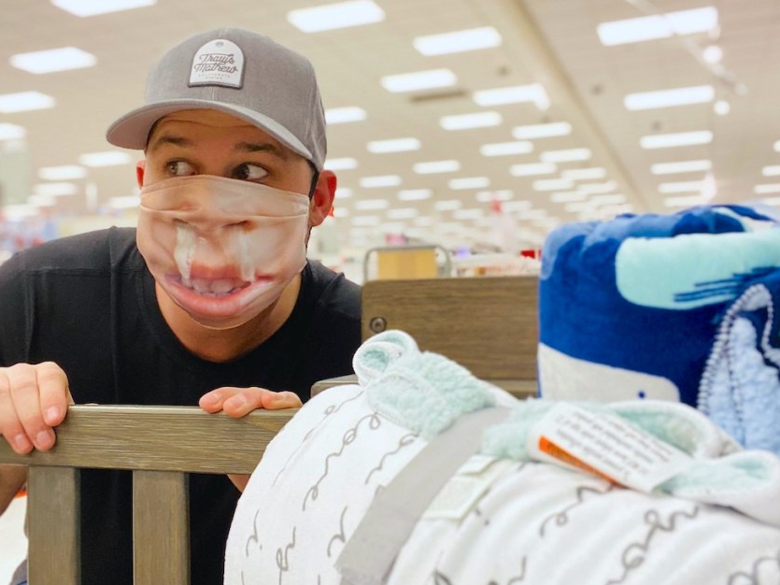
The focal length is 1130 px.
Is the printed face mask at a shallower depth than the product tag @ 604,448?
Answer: No
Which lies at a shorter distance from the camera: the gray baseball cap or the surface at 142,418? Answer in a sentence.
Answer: The surface at 142,418 is nearer.
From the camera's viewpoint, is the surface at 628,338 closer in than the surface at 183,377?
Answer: Yes
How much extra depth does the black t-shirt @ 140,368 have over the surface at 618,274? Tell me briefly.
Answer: Just about 51.4cm.
